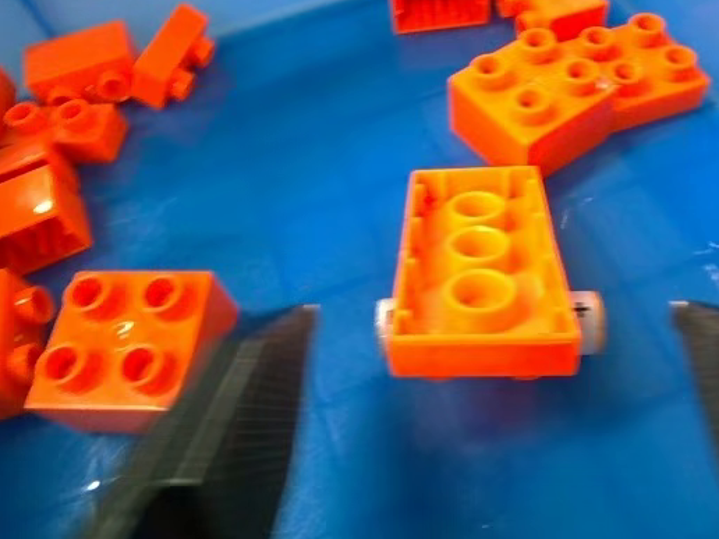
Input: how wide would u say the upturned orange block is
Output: Roughly 32 millimetres
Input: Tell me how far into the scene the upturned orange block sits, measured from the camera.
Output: Roughly 107 millimetres
